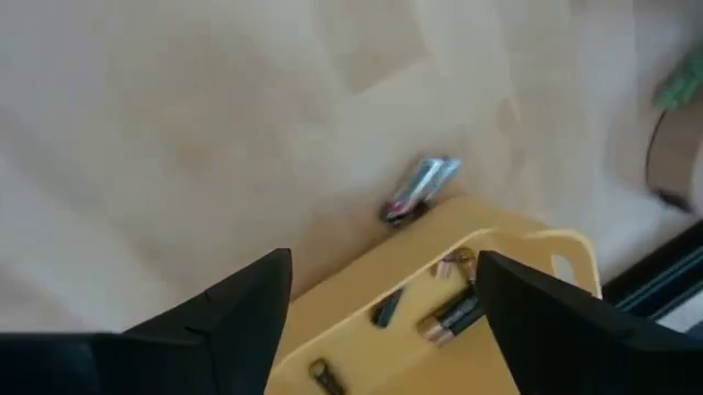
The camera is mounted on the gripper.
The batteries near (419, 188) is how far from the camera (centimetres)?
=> 21.1 cm
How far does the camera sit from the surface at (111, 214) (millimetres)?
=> 172 mm
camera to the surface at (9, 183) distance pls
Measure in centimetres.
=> 15.3 cm
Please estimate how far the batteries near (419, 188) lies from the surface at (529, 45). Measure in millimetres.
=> 106 mm
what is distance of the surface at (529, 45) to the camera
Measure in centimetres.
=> 20.8 cm
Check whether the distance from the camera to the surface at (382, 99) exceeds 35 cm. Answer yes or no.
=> no
